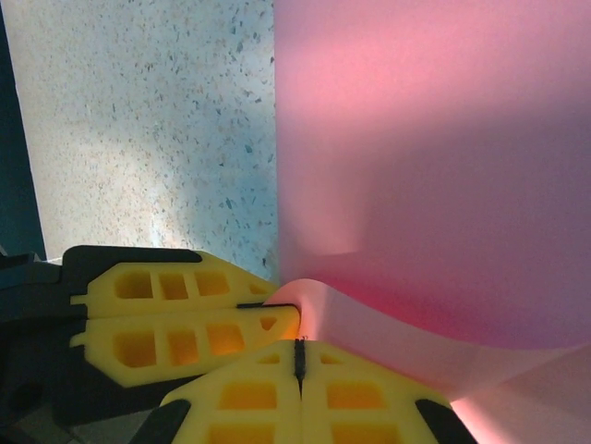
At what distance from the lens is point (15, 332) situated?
0.087 m

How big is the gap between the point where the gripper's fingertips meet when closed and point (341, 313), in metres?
0.021

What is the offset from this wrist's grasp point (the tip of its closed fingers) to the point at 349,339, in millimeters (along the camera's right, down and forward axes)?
(14, -1, 13)

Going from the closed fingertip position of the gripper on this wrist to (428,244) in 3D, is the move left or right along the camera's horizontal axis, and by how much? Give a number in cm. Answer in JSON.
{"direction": "right", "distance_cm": 3.0}

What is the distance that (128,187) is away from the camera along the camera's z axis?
9.15 inches

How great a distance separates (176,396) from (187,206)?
12.2 cm

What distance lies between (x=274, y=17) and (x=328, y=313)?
0.093m

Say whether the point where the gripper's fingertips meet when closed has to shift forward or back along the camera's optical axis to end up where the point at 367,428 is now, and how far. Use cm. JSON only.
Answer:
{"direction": "back", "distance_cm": 3.5}

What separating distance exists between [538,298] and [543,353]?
0.037ft

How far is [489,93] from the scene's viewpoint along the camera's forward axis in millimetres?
72

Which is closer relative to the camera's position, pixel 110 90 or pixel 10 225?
pixel 110 90

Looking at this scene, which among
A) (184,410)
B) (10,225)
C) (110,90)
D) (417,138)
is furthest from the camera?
(10,225)

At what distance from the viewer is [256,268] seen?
14.2 cm

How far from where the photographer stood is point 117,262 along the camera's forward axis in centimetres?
10.8

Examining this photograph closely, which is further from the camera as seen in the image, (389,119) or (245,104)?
(245,104)

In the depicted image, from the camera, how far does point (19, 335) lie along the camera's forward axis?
88 mm

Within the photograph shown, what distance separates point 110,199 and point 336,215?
0.220 metres

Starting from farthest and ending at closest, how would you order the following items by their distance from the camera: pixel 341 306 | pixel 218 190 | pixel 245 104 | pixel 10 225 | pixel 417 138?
pixel 10 225, pixel 218 190, pixel 245 104, pixel 341 306, pixel 417 138

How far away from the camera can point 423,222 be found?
8.6 centimetres

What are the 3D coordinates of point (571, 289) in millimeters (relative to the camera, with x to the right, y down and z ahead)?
(51, 12, 67)

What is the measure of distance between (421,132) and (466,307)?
41mm

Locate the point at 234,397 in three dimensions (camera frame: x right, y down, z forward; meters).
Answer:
(-0.012, 0.034, 0.071)

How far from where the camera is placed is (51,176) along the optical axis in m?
0.425

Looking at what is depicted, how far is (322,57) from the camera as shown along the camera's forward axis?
0.100 metres

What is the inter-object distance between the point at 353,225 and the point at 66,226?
41.6cm

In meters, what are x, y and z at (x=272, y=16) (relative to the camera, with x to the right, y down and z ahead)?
(-0.007, -0.065, 0.112)

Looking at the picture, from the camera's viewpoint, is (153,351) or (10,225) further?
(10,225)
